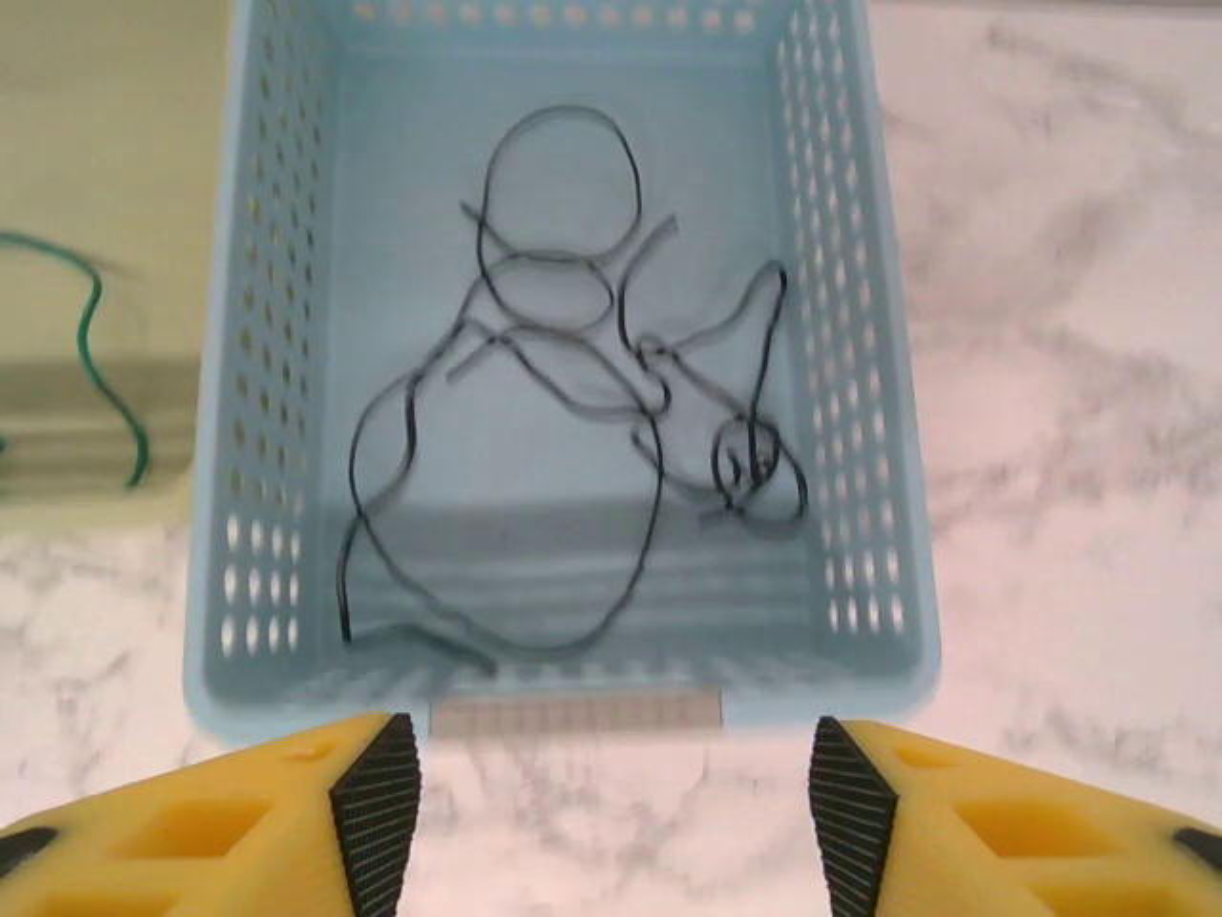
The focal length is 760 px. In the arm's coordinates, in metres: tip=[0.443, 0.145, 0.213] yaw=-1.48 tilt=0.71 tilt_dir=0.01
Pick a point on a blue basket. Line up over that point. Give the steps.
Blue basket: at (371, 106)
Spot straight below the gripper: (586, 700)
Error right in the picture ≈ -0.094 m
Error up in the picture ≈ 0.239 m
Picture right, in the arm's axes = (cos(yaw), sin(yaw)) = (cos(-1.48), sin(-1.48)) = (0.091, -0.996)
Picture up, in the arm's axes = (-sin(yaw), cos(yaw)) = (0.996, 0.091)
Move = error right · picture right + error up · picture up = -0.094 · (0.091, -0.996) + 0.239 · (0.996, 0.091) = (0.229, 0.115) m
Target = tip + move = (0.443, 0.145) + (0.229, 0.115) = (0.672, 0.260) m
Length of the move = √(0.229² + 0.115²) = 0.256 m
Lined up before moving (within 0.02 m)? 0.256 ≥ 0.02, so no
